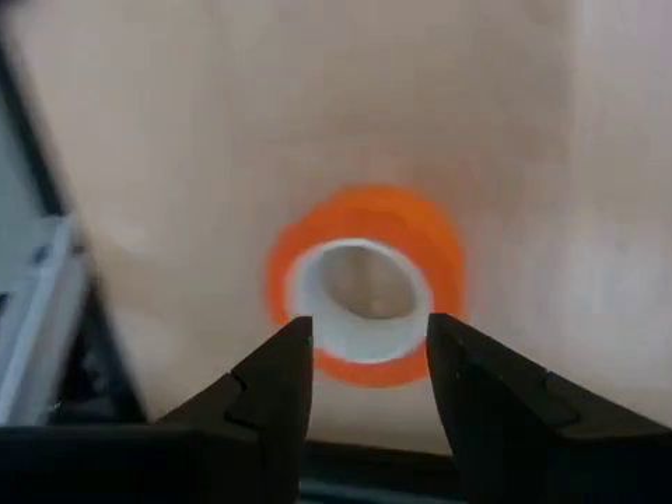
Input: Please estimate how far the orange tape roll near <363, 284> lies from point <494, 157>.
Output: Somewhere around 0.062 metres.
Input: Please estimate how far point <352, 100> lies from point <640, 359>.
Output: Somewhere around 0.123 metres.
Input: Please estimate how far point <293, 304> lies from point <633, 402>.
Output: Somewhere around 0.118 metres.
Input: Please estimate how far point <542, 107> lies from point <466, 244>.
Output: Somewhere around 0.046 metres.
Input: How far off is the orange tape roll near <363, 284> from whoever took this picture?
Output: I'd say 0.165 metres.
